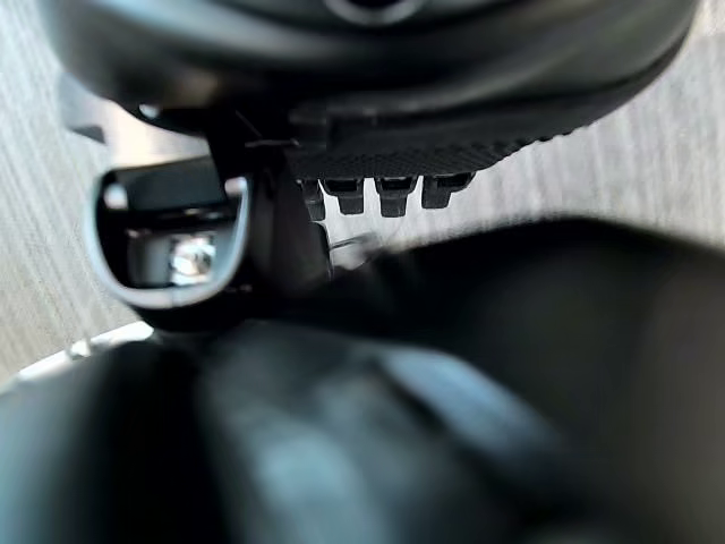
<question>What is the Euclidean distance between pixel (84, 141) and pixel (470, 373)?
A: 391.0 cm
B: 89.2 cm
C: 146.0 cm
D: 239.0 cm</question>
<answer>B</answer>
<question>Pixel (544, 495) vs pixel (84, 141): is the first one nearer the camera?
A: No
B: Yes</question>
<answer>B</answer>
<question>Can you tell how far pixel (357, 338) is from the camera?
A: 6.4 cm
B: 13.2 cm</question>
<answer>A</answer>
<question>What distance is pixel (470, 373) from the camera at?
A: 3.0 cm
B: 6.5 cm
C: 14.4 cm</question>
<answer>B</answer>
<question>What's the distance between pixel (544, 495) and pixel (357, 338)?
A: 4.5 cm
B: 2.6 cm
C: 0.9 cm
D: 1.5 cm</question>
<answer>A</answer>
<question>How far off is pixel (42, 311) from whoever took this picture?
A: 40.6 cm
B: 77.7 cm
C: 21.2 cm</question>
<answer>B</answer>
<question>What's the depth of pixel (62, 214) in this frame?
A: 150.3 cm
B: 71.9 cm</question>
<answer>B</answer>
<question>How far is pixel (83, 149) from where the picture was taken?
A: 478.5 cm
B: 68.4 cm
C: 130.8 cm
D: 250.1 cm</question>
<answer>B</answer>
